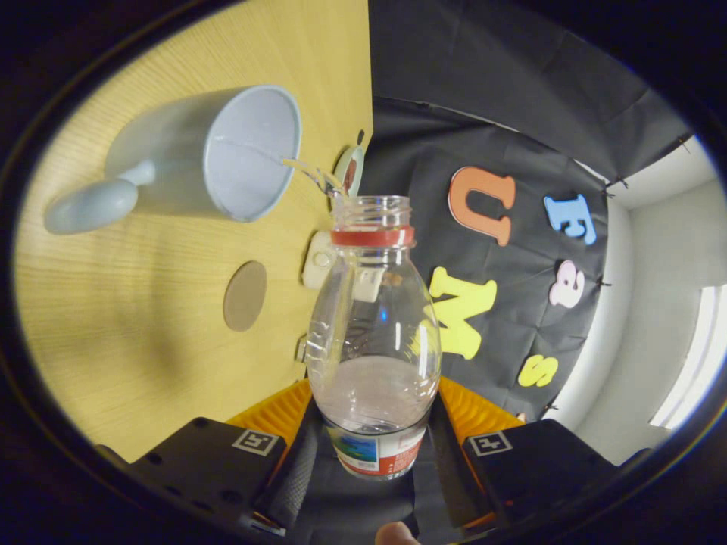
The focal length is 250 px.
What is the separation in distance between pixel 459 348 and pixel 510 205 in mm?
720

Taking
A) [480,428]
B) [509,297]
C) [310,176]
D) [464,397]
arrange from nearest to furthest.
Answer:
[480,428]
[464,397]
[310,176]
[509,297]

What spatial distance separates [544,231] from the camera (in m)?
0.91

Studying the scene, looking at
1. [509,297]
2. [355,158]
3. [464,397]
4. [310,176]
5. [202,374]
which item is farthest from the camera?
[509,297]

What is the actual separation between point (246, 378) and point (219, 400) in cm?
8.7

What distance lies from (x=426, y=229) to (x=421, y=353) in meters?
0.82

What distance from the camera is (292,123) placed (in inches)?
4.75

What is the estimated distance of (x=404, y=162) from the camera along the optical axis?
85.0 cm

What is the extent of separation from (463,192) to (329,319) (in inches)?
37.61

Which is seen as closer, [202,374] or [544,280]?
[202,374]

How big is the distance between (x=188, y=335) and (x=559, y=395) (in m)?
1.75

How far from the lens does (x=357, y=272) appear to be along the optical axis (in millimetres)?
93

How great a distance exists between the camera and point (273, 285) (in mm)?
421

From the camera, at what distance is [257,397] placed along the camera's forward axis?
0.40 meters

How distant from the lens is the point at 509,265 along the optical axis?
0.89 m

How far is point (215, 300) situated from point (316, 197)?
35.3 cm

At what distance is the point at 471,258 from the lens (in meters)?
0.88

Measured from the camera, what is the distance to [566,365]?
935 mm

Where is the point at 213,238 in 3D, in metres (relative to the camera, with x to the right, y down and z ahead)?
(-0.165, -0.045, 0.236)

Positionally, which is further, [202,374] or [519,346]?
[519,346]

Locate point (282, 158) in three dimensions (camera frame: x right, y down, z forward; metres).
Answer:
(-0.049, -0.078, 0.128)

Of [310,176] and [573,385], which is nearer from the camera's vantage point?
[310,176]

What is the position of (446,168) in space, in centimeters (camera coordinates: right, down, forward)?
(32.1, -47.7, 86.5)
